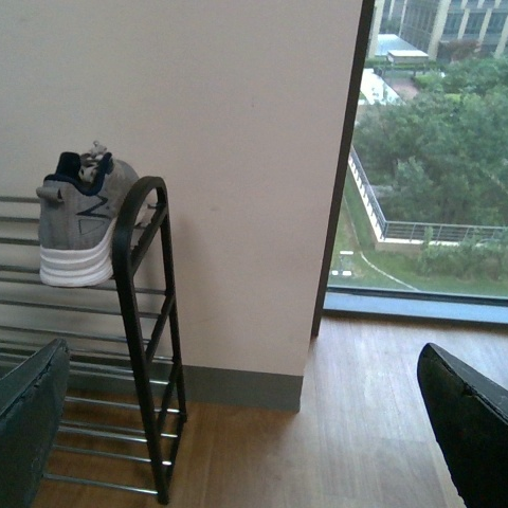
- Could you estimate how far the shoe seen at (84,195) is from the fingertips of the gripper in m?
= 0.374
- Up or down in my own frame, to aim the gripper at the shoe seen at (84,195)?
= down
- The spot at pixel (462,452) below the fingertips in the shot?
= yes
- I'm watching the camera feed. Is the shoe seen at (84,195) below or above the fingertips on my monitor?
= above
